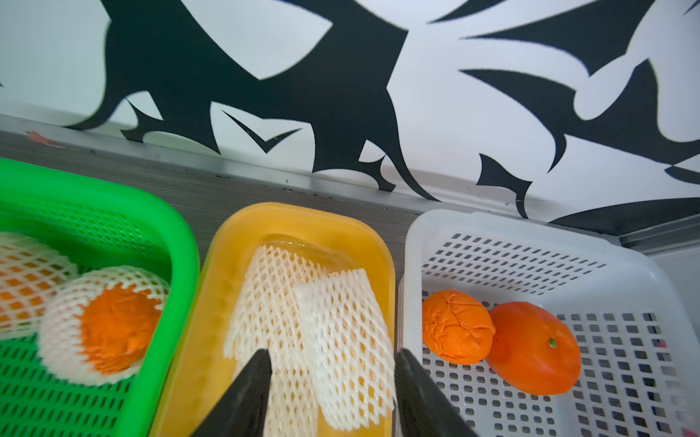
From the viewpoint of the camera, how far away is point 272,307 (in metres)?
0.21

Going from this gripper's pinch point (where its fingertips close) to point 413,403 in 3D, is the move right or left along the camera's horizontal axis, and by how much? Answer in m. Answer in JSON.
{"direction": "right", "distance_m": 0.025}

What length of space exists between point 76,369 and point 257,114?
0.779 feet

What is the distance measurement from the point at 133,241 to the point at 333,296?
185 millimetres

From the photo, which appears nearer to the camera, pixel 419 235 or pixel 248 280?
pixel 419 235

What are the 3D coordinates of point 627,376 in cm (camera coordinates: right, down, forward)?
(28.4, 14.2, 23.9)

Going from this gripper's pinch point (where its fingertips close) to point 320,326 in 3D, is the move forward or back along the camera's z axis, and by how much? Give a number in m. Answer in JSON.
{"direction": "forward", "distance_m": 0.078}

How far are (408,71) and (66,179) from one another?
27.4 cm

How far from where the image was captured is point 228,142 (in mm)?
303

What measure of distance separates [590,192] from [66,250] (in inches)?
23.94

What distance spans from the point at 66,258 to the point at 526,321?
0.42 m

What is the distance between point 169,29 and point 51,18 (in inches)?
3.78

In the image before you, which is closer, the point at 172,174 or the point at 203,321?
the point at 203,321

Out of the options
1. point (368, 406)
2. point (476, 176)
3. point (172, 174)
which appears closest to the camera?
point (368, 406)

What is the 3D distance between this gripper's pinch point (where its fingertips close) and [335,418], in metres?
0.11

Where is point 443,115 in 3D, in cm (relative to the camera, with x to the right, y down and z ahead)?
(10.7, -9.9, 24.6)

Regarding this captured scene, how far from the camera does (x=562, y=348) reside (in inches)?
8.50

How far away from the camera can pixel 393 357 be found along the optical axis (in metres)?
0.18

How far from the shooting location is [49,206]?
0.19 meters

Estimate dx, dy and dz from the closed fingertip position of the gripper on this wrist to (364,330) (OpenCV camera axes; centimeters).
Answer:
(2.0, 2.6, 8.7)

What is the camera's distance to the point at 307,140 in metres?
0.29

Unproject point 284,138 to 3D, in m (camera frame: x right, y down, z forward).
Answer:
(-0.063, -0.091, 0.292)

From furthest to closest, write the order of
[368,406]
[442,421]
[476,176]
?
[476,176], [368,406], [442,421]

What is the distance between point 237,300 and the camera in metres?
0.22

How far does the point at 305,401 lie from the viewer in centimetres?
20.2

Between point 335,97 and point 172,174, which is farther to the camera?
point 172,174

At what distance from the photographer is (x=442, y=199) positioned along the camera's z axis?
0.36 metres
